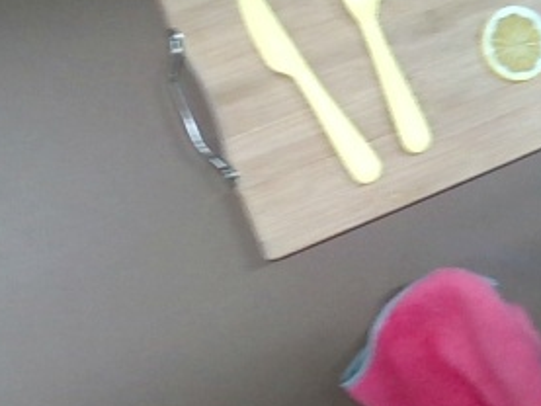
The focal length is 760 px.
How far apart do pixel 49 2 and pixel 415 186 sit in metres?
0.301

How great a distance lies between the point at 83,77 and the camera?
54.0cm

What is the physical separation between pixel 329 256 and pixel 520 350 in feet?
0.491

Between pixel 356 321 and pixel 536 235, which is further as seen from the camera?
pixel 536 235

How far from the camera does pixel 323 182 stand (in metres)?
0.570

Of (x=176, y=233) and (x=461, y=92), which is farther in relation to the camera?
(x=461, y=92)

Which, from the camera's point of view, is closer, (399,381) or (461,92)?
(399,381)

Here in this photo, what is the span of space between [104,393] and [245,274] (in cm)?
13.2

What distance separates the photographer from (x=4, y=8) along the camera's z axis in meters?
0.532

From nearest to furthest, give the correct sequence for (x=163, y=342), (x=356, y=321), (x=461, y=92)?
(x=163, y=342), (x=356, y=321), (x=461, y=92)

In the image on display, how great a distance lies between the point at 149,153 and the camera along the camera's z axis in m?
0.545

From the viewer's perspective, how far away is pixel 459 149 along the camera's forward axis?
0.610m

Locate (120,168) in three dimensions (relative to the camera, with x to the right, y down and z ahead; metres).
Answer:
(-0.107, -0.024, 0.537)

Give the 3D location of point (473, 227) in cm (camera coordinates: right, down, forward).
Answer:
(15.8, 2.1, 60.7)

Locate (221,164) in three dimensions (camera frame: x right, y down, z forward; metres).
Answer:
(-0.036, -0.026, 0.552)

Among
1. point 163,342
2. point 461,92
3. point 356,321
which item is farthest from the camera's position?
point 461,92

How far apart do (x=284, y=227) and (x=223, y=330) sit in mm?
87

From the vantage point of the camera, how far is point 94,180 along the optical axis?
530 millimetres

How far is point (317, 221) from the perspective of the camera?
565mm

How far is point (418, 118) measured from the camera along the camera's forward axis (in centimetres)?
59.5

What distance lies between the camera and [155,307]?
0.528 metres

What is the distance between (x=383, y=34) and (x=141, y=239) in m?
0.242

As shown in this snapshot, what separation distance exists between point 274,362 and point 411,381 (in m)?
0.099
